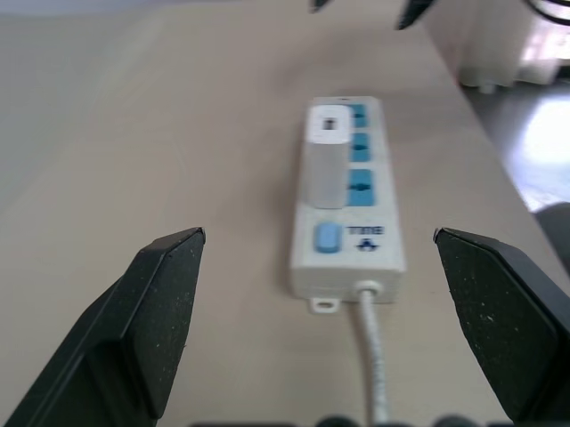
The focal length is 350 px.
Operator: the depth at the point at <500, 326>?
Robot: 7.3 cm
Operator: Verify: the point at <503, 260> has smaller depth from the camera than the point at <347, 377>. Answer yes or no.
Robot: yes
Operator: Does the point at <169, 261> or the point at <376, 334> sit farther from the camera?
Robot: the point at <376, 334>
Operator: From the camera, how far is the point at <283, 92>?
Robot: 35.8 cm
Operator: how about the point at <320, 354>, is it farther than 30 cm from the camera
Answer yes or no.
Robot: no
